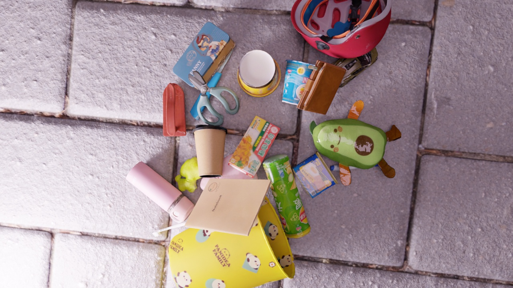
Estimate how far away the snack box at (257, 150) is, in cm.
98.1
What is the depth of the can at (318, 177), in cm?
98.8
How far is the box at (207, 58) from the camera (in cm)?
98.9
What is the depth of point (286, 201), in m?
0.937
